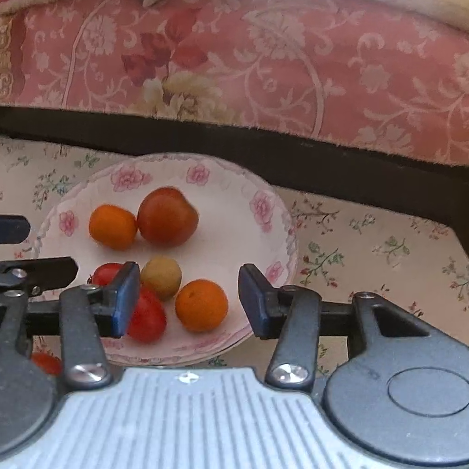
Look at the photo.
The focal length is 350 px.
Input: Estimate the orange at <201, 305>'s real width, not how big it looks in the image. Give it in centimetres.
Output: About 3.1cm
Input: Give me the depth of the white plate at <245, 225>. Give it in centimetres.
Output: About 25.7cm
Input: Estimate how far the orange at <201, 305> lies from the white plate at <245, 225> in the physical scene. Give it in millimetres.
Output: About 85mm
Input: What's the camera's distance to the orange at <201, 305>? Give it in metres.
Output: About 0.191m
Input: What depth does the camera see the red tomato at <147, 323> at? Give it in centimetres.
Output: About 19.0cm
